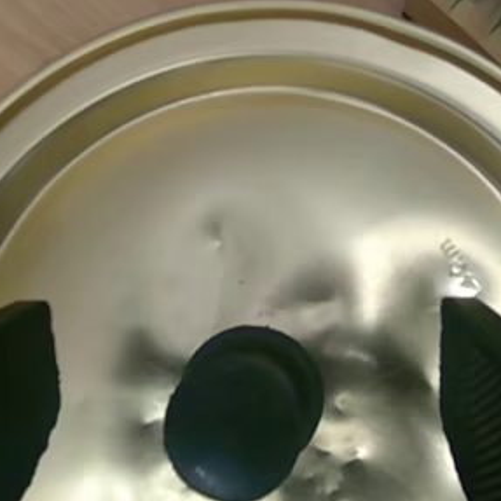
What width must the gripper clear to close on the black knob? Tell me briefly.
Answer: Probably around 0.9 inches.
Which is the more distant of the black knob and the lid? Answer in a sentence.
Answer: That's the lid.
